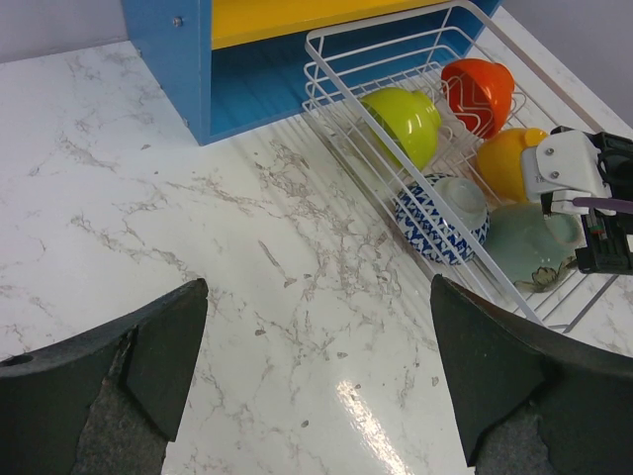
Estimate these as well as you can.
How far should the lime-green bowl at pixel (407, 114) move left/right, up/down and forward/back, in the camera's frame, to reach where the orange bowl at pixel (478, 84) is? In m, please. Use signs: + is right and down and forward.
[0.096, -0.052, 0.050]
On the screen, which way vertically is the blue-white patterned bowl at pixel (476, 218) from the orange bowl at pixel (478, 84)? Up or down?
down
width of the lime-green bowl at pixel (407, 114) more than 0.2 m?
No.
